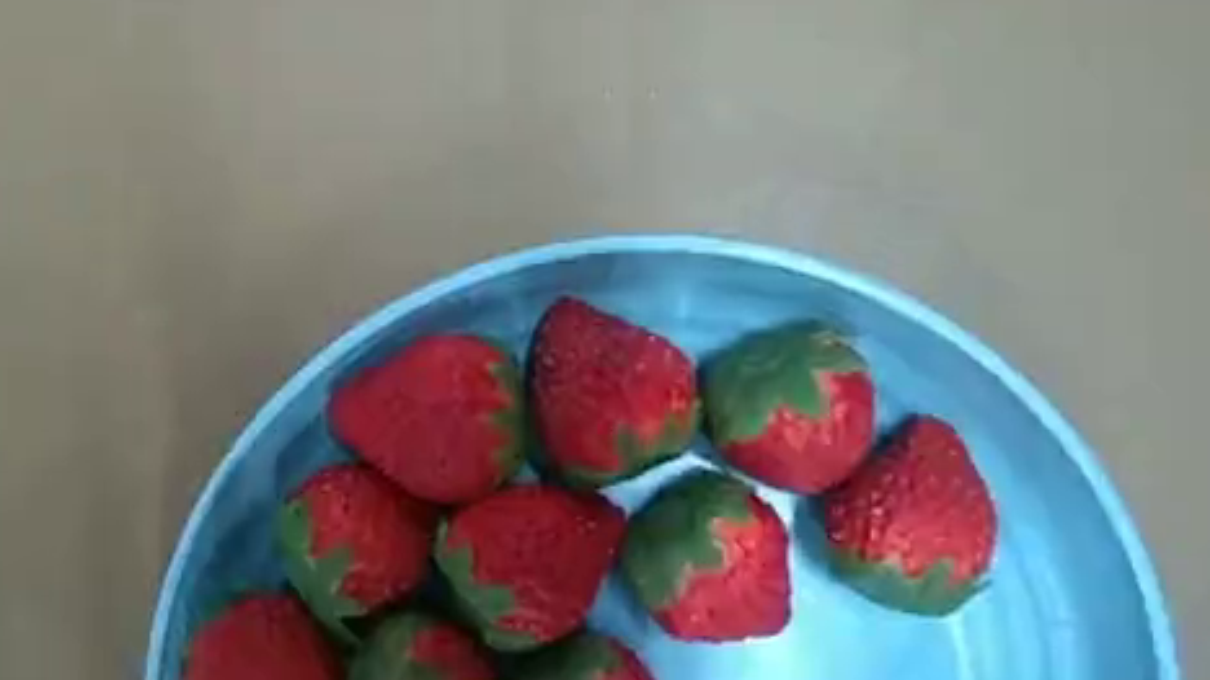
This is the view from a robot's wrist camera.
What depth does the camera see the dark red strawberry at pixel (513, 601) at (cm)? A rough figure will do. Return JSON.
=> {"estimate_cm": 18}
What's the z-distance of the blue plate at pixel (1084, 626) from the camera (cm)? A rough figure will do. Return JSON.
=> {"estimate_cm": 19}
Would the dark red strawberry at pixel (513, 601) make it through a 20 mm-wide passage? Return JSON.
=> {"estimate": false}
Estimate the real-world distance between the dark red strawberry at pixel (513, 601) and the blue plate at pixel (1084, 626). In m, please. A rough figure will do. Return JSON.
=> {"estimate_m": 0.11}
